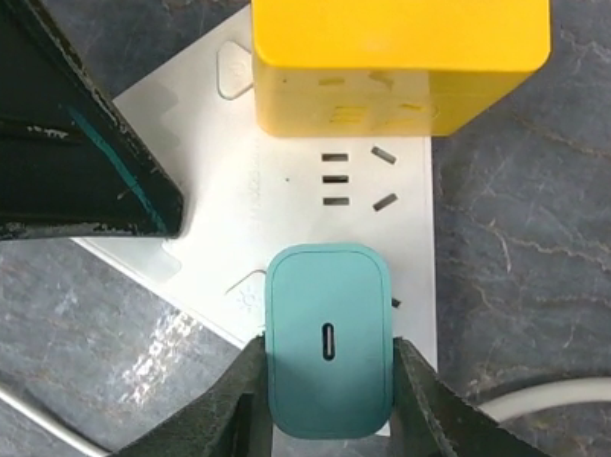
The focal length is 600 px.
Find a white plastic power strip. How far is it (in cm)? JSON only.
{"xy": [262, 194], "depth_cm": 17.2}
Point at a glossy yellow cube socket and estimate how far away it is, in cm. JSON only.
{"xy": [401, 19], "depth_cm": 11.0}
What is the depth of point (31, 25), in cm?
12.3
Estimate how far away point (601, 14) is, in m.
0.196
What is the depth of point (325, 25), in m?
0.110
